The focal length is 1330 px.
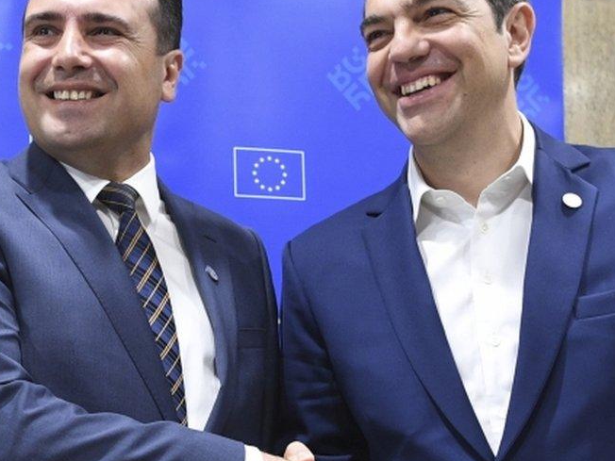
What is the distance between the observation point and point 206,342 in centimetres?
277

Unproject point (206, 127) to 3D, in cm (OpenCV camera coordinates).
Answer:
(-29, -29, 375)

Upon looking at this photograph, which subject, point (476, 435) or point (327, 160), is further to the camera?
point (327, 160)

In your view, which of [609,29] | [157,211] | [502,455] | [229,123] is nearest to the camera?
[502,455]

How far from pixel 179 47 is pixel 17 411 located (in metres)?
1.31

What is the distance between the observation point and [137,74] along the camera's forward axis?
2.98 meters

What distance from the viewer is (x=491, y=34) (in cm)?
295

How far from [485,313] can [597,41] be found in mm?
2181

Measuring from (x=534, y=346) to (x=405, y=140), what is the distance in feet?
4.93

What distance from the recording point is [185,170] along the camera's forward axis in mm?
3698

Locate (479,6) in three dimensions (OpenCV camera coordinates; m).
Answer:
(0.38, -0.50, 2.96)

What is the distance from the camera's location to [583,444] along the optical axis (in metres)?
2.51

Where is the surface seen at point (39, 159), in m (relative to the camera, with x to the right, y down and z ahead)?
(-0.57, -0.15, 2.83)

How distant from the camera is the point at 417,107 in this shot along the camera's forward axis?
9.39ft

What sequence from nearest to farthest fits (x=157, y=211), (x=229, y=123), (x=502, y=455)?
(x=502, y=455) < (x=157, y=211) < (x=229, y=123)

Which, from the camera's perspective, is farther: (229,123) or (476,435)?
(229,123)

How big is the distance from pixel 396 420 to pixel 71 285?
0.69m

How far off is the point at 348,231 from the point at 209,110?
98 centimetres

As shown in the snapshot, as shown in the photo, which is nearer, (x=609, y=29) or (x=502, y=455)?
(x=502, y=455)

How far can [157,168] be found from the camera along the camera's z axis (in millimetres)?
3653

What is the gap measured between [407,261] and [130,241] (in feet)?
1.90

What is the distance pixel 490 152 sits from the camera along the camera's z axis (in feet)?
9.47

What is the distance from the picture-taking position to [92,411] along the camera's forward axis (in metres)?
2.52
